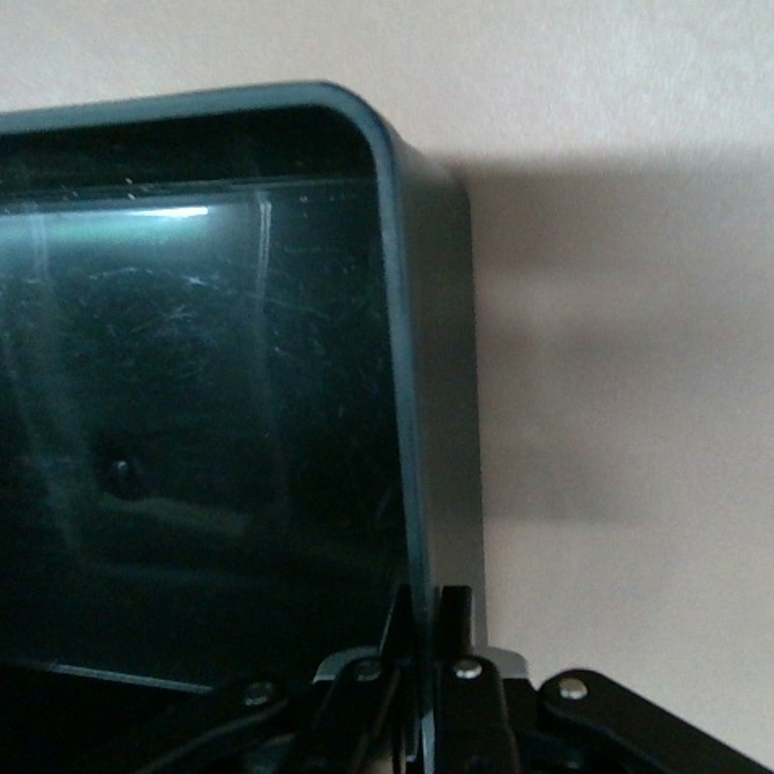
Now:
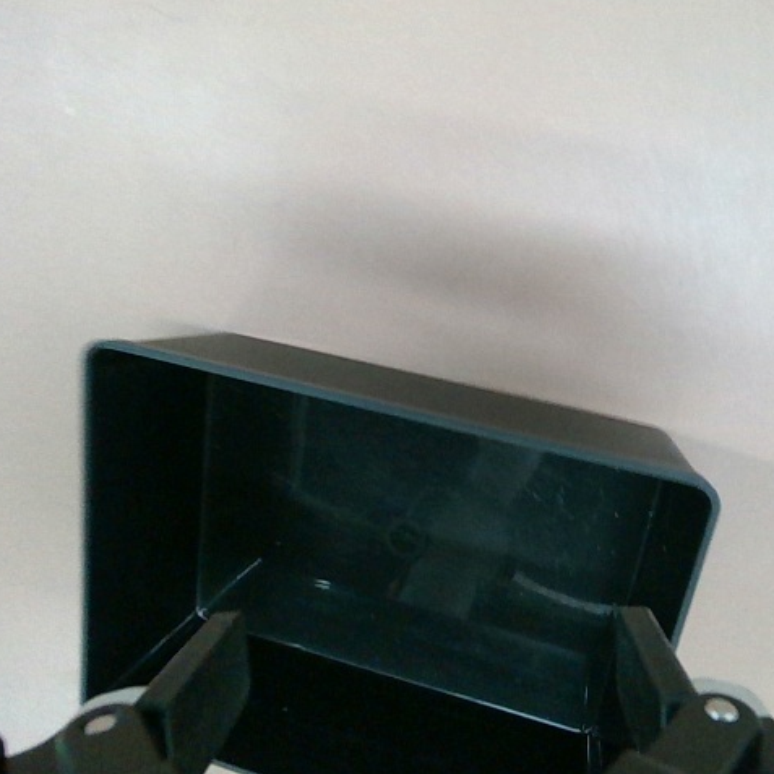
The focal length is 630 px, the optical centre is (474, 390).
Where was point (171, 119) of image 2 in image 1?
out of view
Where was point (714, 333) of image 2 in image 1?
out of view
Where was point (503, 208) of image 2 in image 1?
out of view
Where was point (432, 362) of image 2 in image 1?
hidden
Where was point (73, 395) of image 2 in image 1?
out of view
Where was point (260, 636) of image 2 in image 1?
out of view
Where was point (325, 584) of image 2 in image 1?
[55, 564]
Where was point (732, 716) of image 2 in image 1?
on the gripper
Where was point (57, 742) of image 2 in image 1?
on the gripper
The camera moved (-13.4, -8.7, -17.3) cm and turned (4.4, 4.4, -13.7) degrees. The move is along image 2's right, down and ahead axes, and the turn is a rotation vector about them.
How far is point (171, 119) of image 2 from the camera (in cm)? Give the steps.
Match in image 1: out of view, so can't triangulate
Depth ≈ 40.1 cm
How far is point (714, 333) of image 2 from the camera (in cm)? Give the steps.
Match in image 1: out of view, so can't triangulate
Depth ≈ 36.3 cm
